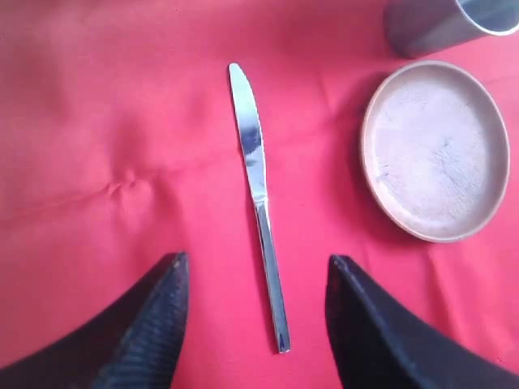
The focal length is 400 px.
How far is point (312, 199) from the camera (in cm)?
30.4
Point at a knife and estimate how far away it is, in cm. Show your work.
Location: (258, 186)
Edges: (238, 64), (288, 350)
Span in the image = sqrt((288 - 238)^2 + (350 - 64)^2) = 290 px
True span: about 21.0 cm
Depth = focal length * true span / span in the image = 400 * 21.0 / 290 = 29.0 cm
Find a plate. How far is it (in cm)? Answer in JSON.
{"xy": [434, 149], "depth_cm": 34.0}
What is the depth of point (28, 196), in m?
0.243
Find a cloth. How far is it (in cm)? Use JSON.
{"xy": [98, 121], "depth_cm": 25.9}
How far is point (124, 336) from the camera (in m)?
0.073
